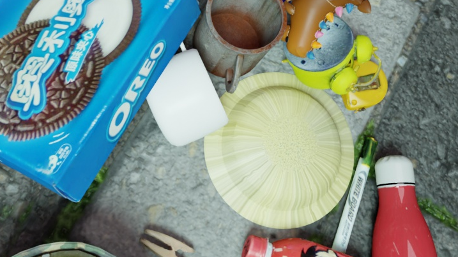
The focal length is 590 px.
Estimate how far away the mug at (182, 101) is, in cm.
63.6
